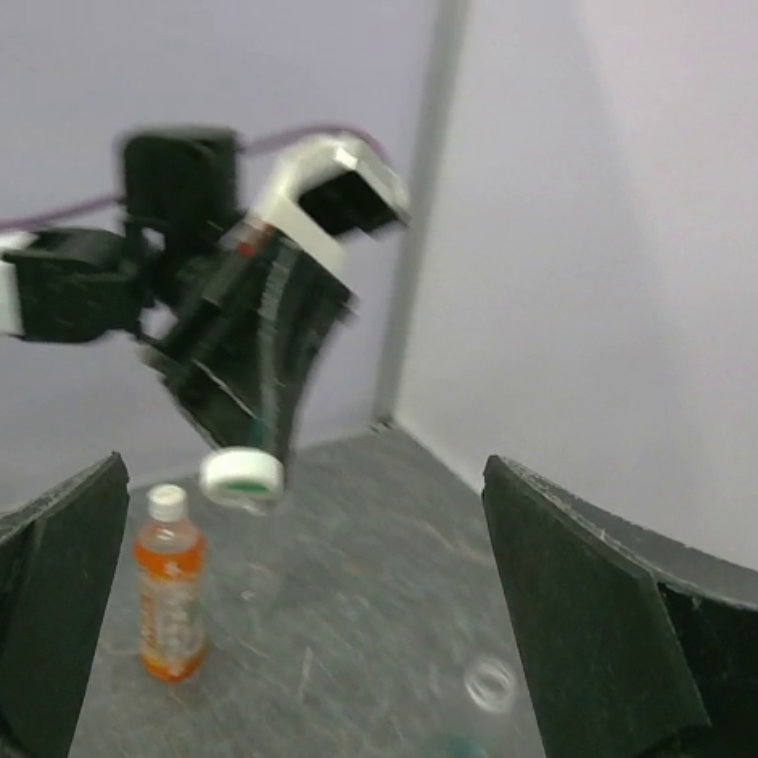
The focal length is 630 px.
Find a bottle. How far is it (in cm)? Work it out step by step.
Pixel: (168, 546)
Endpoints: (141, 583), (200, 582)
Size in the image = sqrt((200 - 141)**2 + (583 - 582)**2) = 59 px
True size ~ 5.4 cm
Distance from the camera = focal length * true size / size in the image = 630 * 5.4 / 59 = 57.7 cm
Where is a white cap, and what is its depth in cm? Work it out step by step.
Pixel: (237, 475)
Endpoints: (200, 476), (282, 476)
Size in the image = 282 - 200 = 82 px
True size ~ 3.3 cm
Distance from the camera = focal length * true size / size in the image = 630 * 3.3 / 82 = 25.4 cm
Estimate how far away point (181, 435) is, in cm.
99.2
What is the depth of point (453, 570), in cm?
81.8
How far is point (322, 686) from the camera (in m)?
0.652
